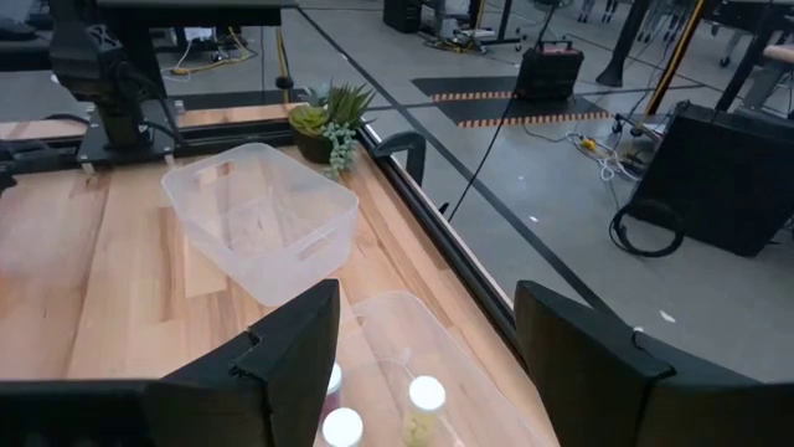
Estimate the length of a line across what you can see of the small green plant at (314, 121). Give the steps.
True span ≈ 6.0 cm
Edge pixels: (289, 121), (328, 121)
Span in the image = 328 - 289 = 39 px
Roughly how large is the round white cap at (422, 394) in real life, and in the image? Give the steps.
True span ≈ 2.5 cm
Edge pixels: (410, 394), (444, 394)
Span in the image = 444 - 410 = 34 px
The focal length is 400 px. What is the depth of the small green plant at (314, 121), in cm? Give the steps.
Distance from the camera = focal length · true span / span in the image = 400 · 6.0 / 39 = 61.5 cm
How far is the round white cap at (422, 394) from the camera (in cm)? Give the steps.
Distance from the camera = focal length · true span / span in the image = 400 · 2.5 / 34 = 29.4 cm
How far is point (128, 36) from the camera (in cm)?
88.5
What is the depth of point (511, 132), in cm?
287.2
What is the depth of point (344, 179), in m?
0.630
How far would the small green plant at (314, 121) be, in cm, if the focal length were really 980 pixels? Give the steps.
Distance from the camera = focal length · true span / span in the image = 980 · 6.0 / 39 = 150.8 cm
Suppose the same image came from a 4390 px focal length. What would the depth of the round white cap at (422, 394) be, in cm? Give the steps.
Distance from the camera = focal length · true span / span in the image = 4390 · 2.5 / 34 = 322.8 cm
